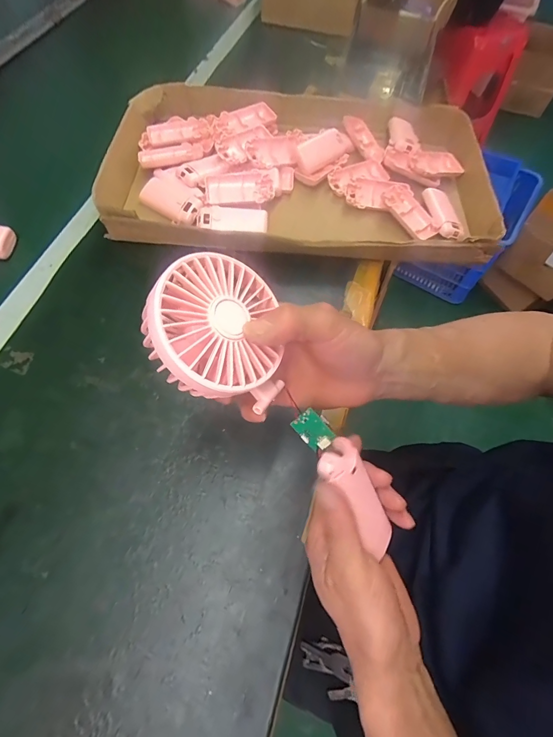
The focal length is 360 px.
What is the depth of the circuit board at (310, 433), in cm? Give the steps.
Endpoints: (299, 413), (328, 447)
Actual size ≈ 3.3 cm
Size in pixels = √((328 - 299)² + (447 - 413)²) = 45 px
Distance = focal length · actual size / size in pixels = 360 · 3.3 / 45 = 26.4 cm
